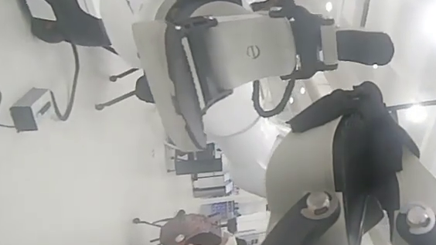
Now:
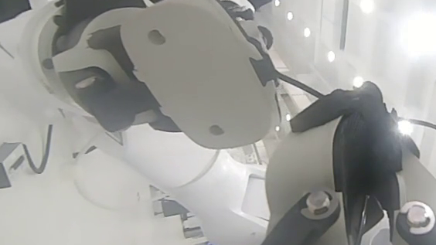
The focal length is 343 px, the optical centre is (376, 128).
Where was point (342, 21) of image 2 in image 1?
out of view
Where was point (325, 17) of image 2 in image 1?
out of view
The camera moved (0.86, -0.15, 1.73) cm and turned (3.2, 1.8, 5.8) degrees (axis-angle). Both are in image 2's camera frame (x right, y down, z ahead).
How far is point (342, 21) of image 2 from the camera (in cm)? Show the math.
In image 1: out of view, so can't triangulate
Estimated depth: about 607.3 cm
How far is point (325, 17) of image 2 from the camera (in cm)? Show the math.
In image 1: out of view, so can't triangulate
Estimated depth: about 644.0 cm
